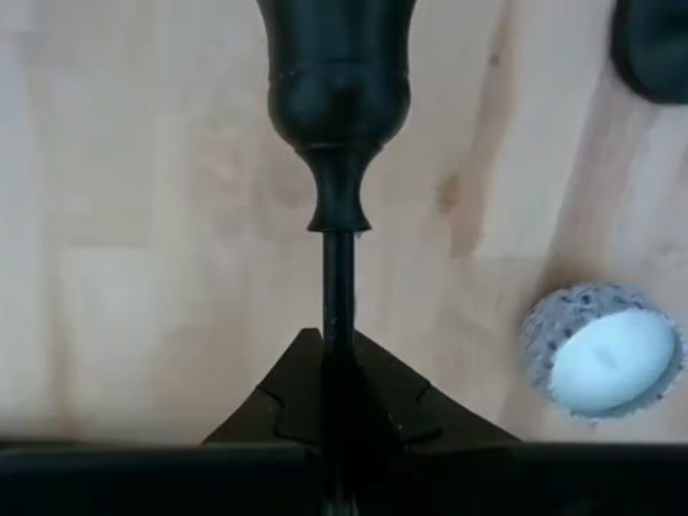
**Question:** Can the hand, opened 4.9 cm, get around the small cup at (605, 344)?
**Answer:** no

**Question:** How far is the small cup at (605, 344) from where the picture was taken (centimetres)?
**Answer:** around 20.4 cm

